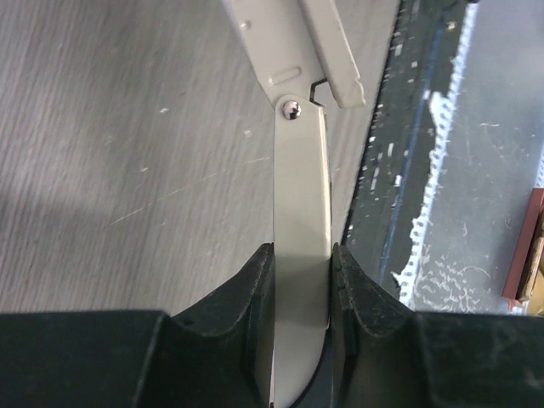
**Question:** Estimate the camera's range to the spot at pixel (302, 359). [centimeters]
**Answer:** approx. 12.1 centimeters

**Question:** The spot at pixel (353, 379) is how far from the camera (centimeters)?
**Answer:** approx. 7.1 centimeters

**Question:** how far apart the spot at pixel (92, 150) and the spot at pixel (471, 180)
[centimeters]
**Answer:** approx. 42.9 centimeters

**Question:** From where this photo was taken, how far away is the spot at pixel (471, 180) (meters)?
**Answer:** approx. 0.448 meters

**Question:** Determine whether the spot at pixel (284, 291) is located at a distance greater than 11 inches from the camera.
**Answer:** no

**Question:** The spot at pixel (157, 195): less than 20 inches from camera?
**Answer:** yes

